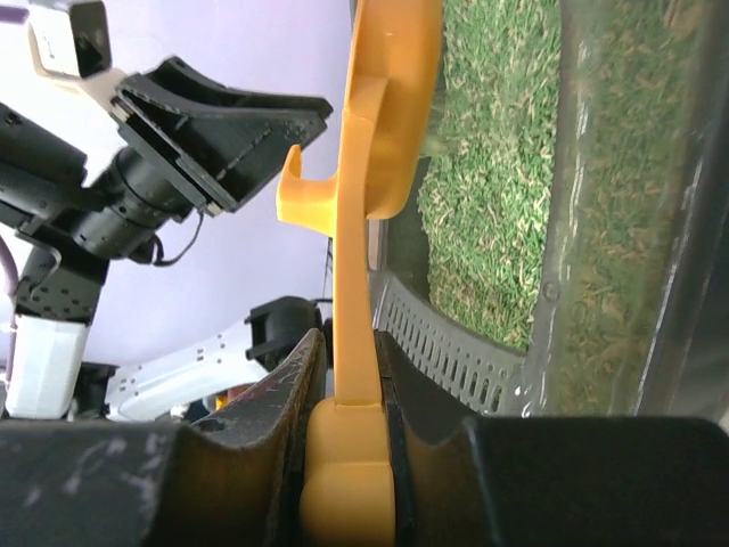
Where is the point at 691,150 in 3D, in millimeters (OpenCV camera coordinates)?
(87, -34, 118)

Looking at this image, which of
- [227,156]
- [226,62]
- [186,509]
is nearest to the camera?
[186,509]

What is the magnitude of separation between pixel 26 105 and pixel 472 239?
0.661 m

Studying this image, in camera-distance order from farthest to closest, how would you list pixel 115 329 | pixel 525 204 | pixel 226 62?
1. pixel 115 329
2. pixel 226 62
3. pixel 525 204

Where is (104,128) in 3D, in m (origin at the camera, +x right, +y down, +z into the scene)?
(-0.383, -0.219, 0.650)

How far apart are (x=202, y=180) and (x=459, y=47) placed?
214 millimetres

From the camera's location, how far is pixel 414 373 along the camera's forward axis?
10.4 cm

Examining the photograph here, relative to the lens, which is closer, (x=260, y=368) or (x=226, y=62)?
(x=260, y=368)

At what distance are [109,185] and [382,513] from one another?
1.089 ft

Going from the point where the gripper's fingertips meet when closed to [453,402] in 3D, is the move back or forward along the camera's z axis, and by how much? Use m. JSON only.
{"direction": "back", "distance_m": 0.062}

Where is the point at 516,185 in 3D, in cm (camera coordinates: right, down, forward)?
(9.2, -5.6, 27.0)

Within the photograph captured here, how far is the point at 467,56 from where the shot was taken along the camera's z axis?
1.076 feet

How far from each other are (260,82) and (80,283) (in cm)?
45.1

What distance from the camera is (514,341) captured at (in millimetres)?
265

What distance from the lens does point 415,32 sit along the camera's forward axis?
5.56 inches

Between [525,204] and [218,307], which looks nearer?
[525,204]

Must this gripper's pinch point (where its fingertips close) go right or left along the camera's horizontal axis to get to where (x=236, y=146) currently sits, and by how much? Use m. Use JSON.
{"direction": "left", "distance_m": 0.081}

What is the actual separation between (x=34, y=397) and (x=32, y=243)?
209mm

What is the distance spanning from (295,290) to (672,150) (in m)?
0.761

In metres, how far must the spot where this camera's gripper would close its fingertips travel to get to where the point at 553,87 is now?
0.173

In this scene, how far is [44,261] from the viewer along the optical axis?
0.349 metres

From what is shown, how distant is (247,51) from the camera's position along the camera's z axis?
0.662m

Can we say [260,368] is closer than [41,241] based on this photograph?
No

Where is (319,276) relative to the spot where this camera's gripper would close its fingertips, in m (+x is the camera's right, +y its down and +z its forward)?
(-0.081, -0.022, 0.699)

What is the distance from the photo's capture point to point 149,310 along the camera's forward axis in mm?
792

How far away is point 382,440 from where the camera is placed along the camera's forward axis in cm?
8.2

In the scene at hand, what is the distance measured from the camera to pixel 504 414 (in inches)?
7.26
